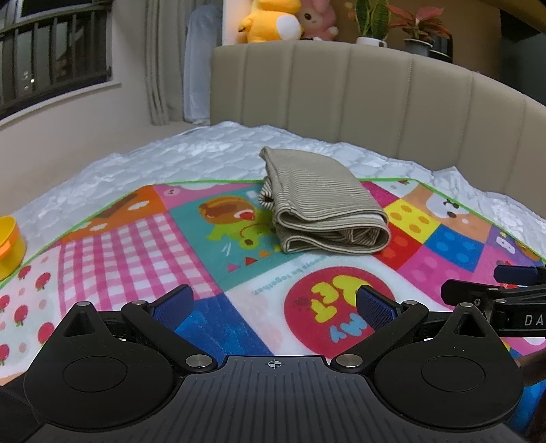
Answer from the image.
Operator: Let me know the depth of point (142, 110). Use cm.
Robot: about 134.4 cm
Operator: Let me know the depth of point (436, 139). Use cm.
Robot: about 55.3 cm
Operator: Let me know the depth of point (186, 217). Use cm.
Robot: about 35.9 cm
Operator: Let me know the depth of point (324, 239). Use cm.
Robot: about 31.3 cm
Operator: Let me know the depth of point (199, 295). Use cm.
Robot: about 24.5 cm
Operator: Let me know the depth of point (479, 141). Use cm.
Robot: about 48.4 cm
